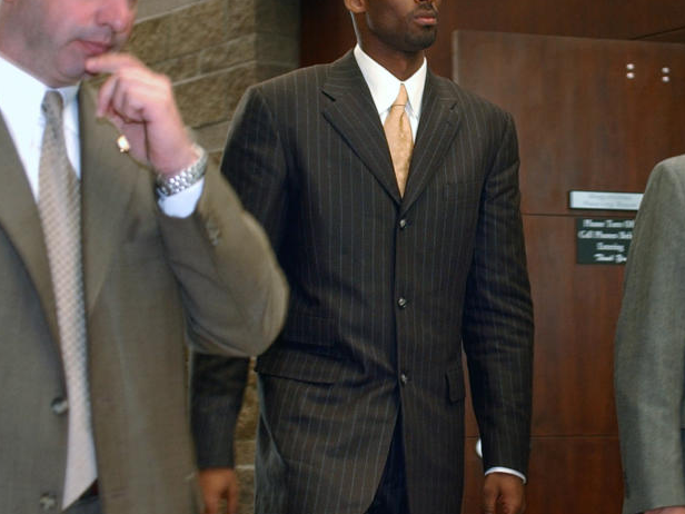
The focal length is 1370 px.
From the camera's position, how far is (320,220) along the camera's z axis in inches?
119

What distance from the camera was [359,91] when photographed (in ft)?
10.4

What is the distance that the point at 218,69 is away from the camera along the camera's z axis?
612 cm

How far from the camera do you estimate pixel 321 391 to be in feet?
9.62

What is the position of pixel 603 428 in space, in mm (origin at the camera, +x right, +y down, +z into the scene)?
(807, 532, 4207)

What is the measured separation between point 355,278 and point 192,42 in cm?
353

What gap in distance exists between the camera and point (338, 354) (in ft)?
9.67

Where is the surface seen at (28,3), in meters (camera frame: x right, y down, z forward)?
(-0.44, -0.36, 1.95)

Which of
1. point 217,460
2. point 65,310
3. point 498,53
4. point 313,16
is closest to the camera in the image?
point 65,310

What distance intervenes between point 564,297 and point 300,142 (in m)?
1.43

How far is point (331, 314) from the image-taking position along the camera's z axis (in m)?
2.95

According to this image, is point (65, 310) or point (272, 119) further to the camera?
point (272, 119)

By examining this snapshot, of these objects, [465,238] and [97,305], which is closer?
[97,305]

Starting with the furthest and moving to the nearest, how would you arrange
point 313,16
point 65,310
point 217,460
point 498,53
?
point 313,16 → point 498,53 → point 217,460 → point 65,310

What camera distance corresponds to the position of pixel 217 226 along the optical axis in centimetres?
192

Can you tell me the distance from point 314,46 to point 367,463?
11.2ft

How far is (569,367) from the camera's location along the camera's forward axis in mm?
4212

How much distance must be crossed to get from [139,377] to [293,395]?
41.8 inches

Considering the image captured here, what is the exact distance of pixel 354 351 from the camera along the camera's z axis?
2927 mm

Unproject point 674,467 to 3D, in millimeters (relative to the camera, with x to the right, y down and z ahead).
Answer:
(682, 433, 2787)

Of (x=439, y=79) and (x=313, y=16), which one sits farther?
(x=313, y=16)

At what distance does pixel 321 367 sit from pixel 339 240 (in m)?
0.28

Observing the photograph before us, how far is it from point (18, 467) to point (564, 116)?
9.20 ft
